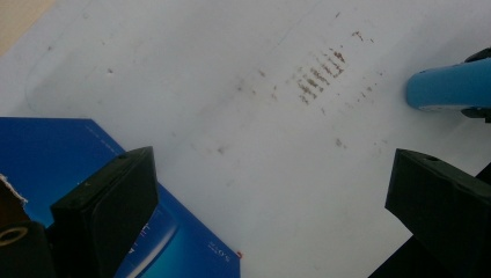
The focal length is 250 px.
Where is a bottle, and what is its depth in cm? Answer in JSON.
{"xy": [447, 88], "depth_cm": 24.7}
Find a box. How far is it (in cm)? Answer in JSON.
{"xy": [51, 152], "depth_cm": 18.8}
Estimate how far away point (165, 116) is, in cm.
29.4
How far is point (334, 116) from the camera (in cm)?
30.5
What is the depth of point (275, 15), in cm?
29.0
